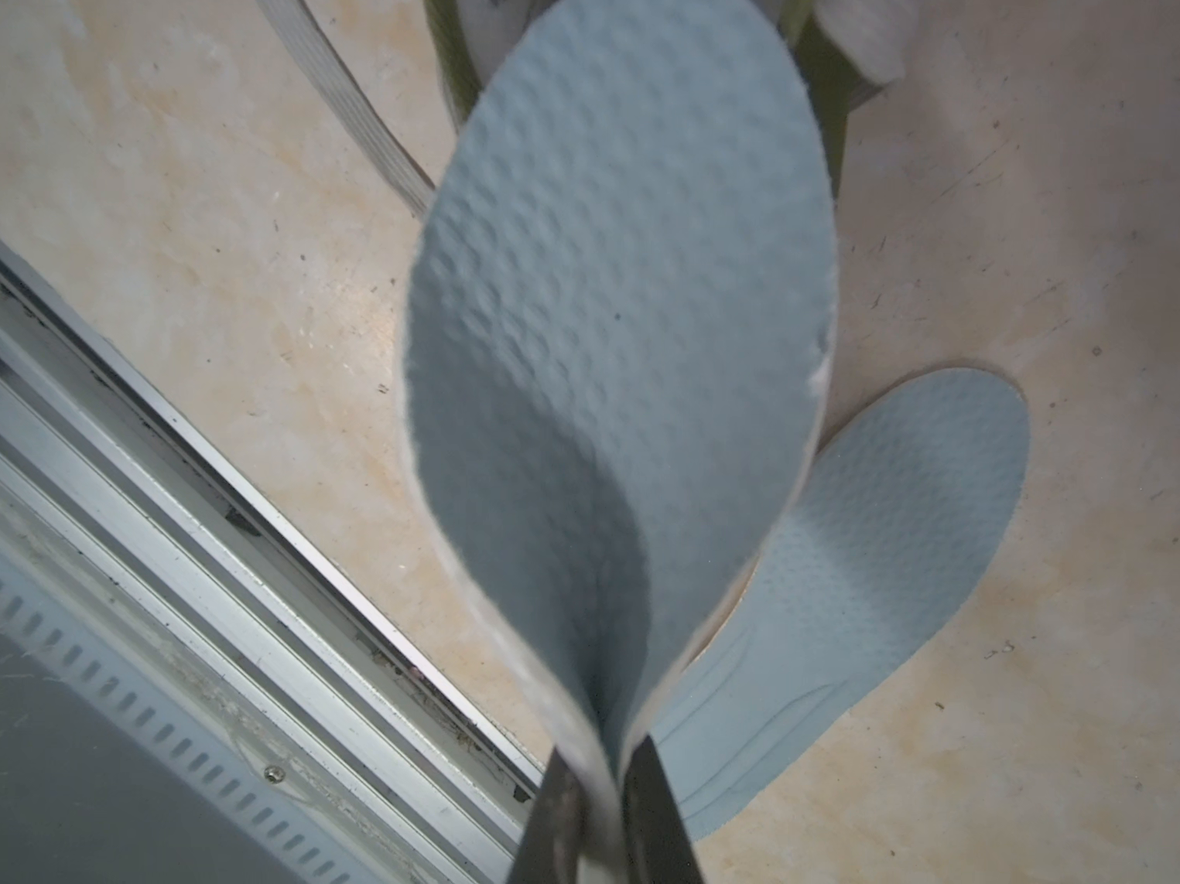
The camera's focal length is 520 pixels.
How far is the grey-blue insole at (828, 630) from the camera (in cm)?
22.2
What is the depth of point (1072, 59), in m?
0.16
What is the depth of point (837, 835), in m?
0.26
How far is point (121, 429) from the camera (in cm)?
22.3
